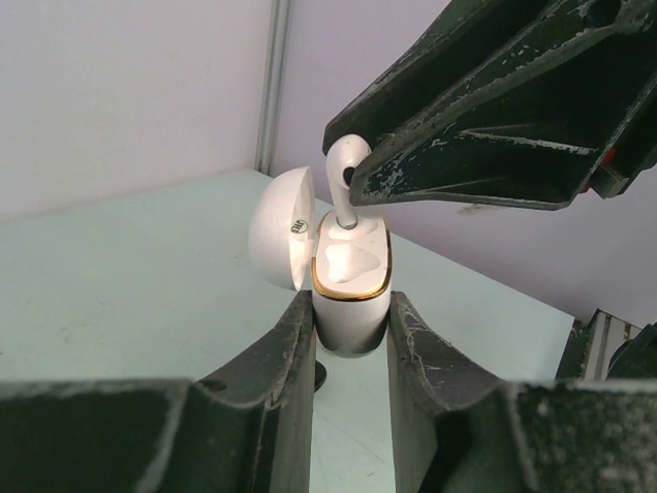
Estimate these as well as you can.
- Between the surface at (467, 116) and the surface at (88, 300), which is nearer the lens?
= surface at (467, 116)
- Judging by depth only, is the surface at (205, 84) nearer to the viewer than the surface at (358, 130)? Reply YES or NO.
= NO
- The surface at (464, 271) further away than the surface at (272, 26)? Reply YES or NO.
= NO
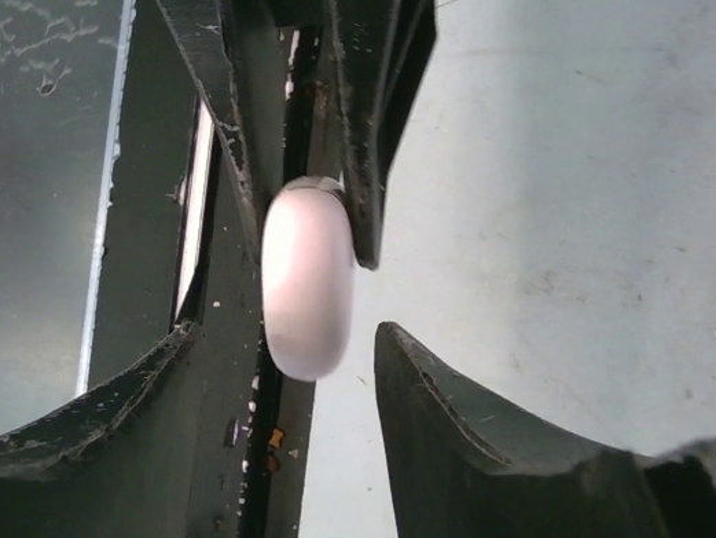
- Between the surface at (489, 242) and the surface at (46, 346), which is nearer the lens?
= surface at (489, 242)
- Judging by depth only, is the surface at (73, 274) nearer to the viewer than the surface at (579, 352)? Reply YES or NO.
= NO
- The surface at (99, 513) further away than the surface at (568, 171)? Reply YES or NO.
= NO
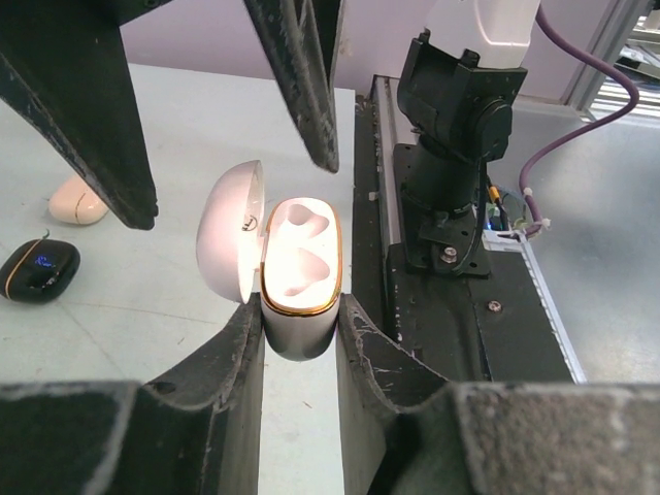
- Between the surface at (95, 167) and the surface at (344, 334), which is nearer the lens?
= surface at (344, 334)
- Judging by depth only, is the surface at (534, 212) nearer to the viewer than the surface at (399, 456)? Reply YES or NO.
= NO
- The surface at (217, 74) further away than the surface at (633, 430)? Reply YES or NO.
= YES
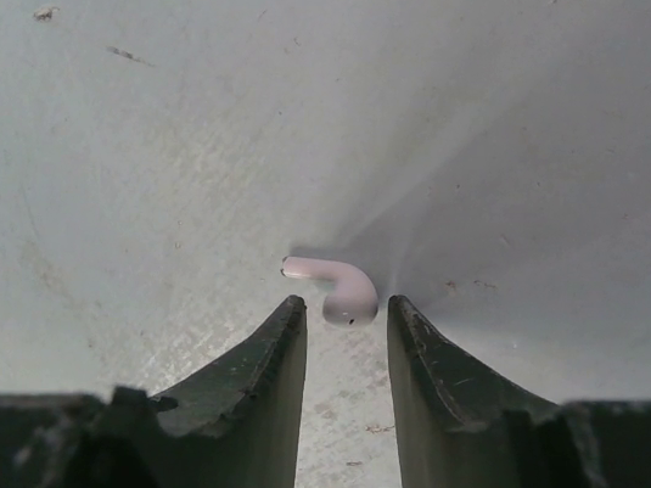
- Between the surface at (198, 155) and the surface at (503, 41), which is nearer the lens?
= surface at (503, 41)
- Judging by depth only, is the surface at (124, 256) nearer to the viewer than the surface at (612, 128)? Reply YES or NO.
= NO
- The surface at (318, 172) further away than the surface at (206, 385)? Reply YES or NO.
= YES
